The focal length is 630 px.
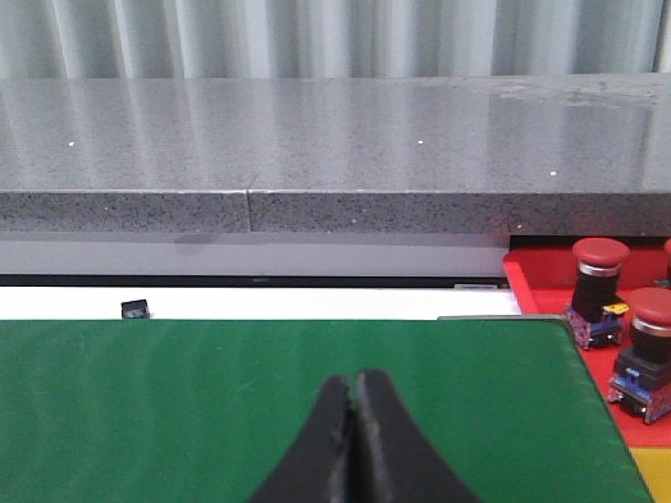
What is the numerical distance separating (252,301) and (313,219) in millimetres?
92

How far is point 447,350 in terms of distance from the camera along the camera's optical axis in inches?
13.87

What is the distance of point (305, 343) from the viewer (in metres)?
0.365

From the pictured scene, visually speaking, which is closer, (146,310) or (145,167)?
(146,310)

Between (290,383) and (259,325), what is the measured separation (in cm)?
6.1

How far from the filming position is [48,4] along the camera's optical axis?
0.994 metres

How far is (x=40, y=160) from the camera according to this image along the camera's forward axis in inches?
24.82

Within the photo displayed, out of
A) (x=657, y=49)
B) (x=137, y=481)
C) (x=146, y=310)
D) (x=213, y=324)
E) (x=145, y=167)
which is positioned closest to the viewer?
(x=137, y=481)

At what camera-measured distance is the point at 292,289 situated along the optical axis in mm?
573

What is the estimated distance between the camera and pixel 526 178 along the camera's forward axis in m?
0.539

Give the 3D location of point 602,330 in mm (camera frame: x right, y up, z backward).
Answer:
(194, -58, -455)

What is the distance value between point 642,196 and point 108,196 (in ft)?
1.439

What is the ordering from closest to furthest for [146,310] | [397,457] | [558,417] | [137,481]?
[397,457] < [137,481] < [558,417] < [146,310]

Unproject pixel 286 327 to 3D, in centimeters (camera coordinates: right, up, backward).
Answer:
(-3.0, -4.6, -38.1)

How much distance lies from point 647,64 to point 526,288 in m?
0.662

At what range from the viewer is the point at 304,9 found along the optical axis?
96.1 cm

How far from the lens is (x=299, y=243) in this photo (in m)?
0.563

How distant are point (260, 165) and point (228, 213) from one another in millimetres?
74

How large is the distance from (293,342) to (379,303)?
18.9cm

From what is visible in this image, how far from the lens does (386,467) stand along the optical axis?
81 millimetres

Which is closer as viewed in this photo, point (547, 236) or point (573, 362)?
point (573, 362)

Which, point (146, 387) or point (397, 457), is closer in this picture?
point (397, 457)

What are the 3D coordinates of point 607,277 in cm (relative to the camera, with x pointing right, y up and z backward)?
(19.1, -1.8, -44.0)
